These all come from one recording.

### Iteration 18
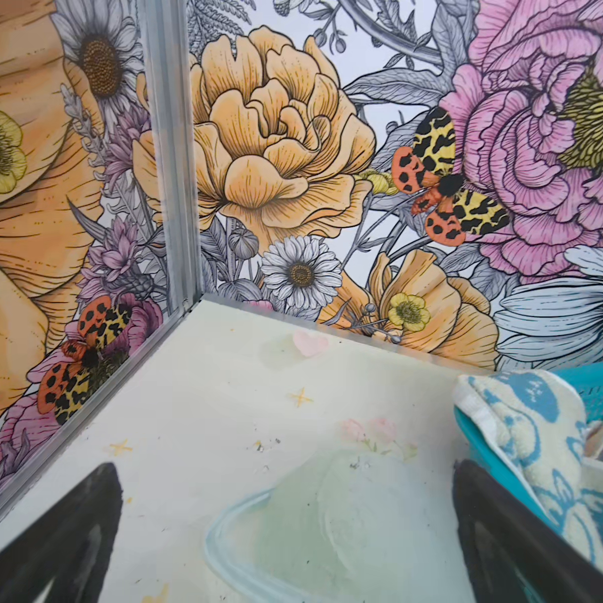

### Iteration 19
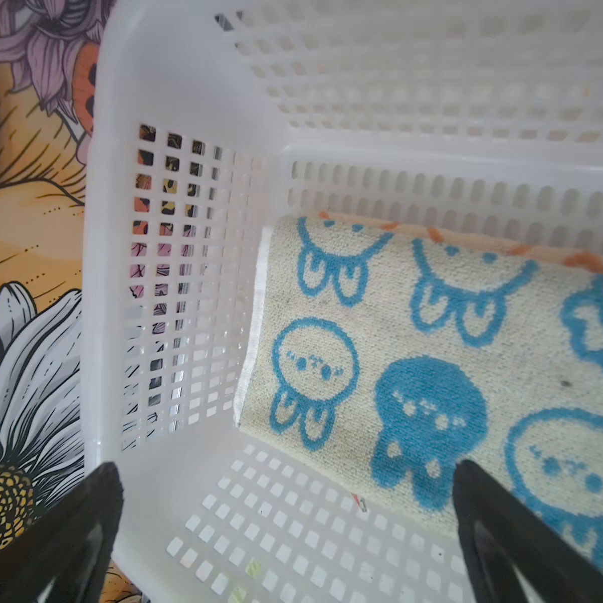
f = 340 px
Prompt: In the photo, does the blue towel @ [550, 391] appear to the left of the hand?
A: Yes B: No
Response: B

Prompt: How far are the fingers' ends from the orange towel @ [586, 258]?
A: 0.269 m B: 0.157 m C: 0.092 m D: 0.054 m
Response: B

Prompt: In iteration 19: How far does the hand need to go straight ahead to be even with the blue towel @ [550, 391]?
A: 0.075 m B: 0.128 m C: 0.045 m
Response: C

